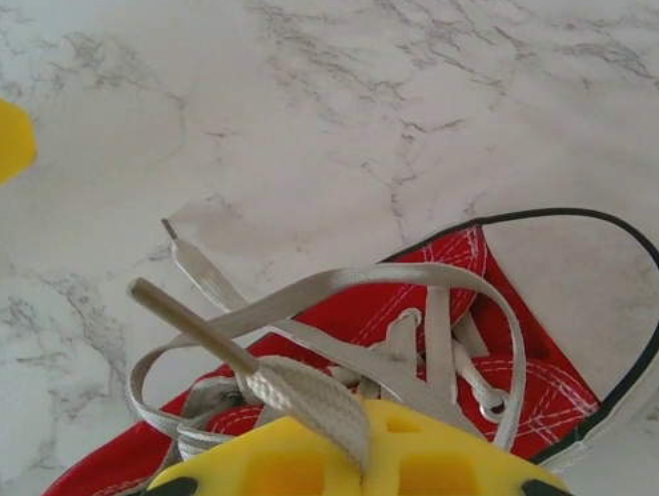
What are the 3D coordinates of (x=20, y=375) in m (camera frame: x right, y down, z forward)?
(-0.146, 0.060, 0.258)

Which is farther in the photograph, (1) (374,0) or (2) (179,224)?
(1) (374,0)

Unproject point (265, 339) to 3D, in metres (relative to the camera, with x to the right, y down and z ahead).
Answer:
(-0.023, 0.033, 0.193)

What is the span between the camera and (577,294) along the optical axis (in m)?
0.16

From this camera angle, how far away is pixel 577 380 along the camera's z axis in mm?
149

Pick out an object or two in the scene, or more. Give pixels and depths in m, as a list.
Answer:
- shoe (533, 287): 0.162 m

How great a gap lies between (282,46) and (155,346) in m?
0.18

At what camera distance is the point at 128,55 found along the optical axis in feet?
1.10

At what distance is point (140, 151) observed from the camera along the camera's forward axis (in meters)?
0.30

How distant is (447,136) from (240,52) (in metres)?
0.14

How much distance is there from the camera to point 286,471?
75mm

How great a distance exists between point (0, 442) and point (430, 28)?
0.948ft

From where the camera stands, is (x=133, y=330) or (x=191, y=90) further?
(x=191, y=90)

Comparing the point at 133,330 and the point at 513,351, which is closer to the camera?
the point at 513,351

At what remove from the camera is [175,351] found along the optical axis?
0.24m

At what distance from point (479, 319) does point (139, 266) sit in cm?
17.2

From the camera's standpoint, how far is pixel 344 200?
0.25 metres

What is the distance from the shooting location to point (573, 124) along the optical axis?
0.23 m
